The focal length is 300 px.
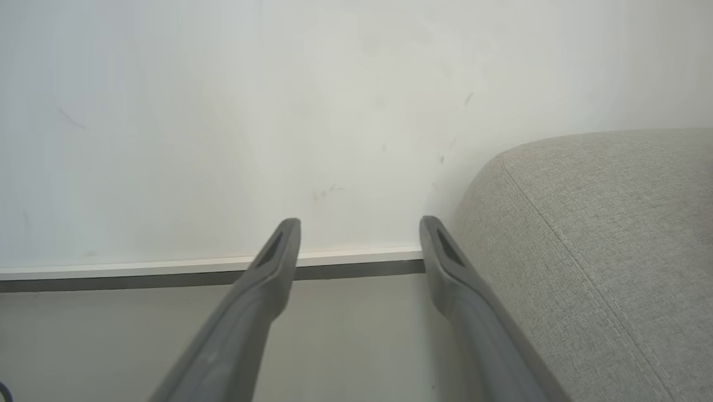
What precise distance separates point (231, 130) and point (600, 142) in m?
0.434

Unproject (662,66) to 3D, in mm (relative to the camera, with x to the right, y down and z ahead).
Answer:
(387, -172, 355)

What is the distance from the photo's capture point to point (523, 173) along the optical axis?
0.894 feet

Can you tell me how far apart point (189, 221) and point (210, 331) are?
0.516 metres

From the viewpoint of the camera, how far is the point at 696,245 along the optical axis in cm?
15.1

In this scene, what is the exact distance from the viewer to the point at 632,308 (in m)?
0.146

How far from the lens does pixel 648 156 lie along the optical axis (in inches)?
8.79

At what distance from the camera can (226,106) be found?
415 millimetres

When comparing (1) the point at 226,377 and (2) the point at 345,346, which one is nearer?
(1) the point at 226,377

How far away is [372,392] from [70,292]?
651 mm

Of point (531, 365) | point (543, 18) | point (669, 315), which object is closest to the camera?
point (531, 365)

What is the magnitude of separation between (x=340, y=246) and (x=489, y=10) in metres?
0.398

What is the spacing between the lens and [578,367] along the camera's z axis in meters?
0.151

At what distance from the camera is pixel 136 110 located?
423 millimetres

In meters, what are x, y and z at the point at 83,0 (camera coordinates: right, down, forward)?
(-0.315, -0.232, 0.356)

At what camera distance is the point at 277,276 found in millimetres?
85

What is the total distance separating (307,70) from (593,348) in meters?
0.387

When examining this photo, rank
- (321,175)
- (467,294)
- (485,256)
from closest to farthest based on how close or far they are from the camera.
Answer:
(467,294) < (485,256) < (321,175)

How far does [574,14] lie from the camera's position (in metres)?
0.337

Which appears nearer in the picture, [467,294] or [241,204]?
[467,294]

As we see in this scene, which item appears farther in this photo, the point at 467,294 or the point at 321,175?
the point at 321,175

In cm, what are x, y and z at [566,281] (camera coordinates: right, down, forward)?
(13.4, 5.1, 18.1)

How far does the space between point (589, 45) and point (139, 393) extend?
779mm
